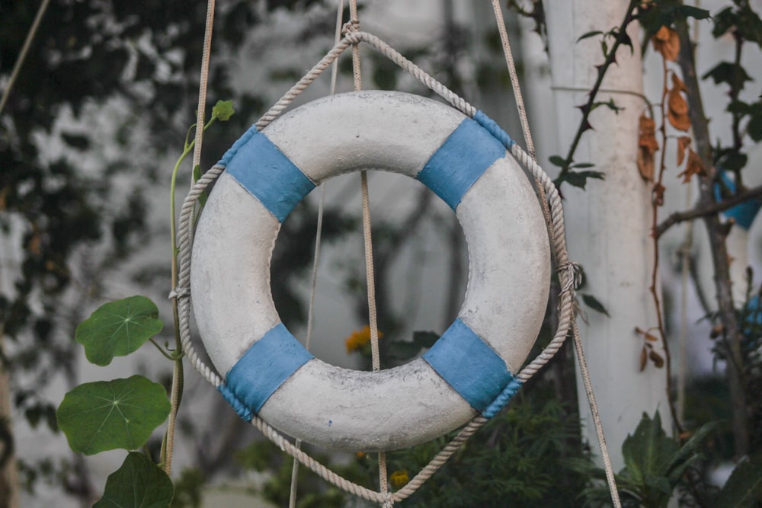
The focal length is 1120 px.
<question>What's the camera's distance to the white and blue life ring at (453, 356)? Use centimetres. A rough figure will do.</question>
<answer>123 centimetres from the camera.</answer>
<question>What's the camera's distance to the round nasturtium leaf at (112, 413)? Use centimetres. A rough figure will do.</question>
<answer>Its depth is about 126 centimetres.</answer>
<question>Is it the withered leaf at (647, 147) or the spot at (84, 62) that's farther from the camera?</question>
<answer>It would be the spot at (84, 62).</answer>
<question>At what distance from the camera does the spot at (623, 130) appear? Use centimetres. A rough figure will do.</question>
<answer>150 centimetres or so.</answer>
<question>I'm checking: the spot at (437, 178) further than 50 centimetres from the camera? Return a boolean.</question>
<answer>true</answer>
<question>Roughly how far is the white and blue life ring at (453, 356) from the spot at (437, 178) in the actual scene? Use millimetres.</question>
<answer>Straight line: 200 millimetres.</answer>
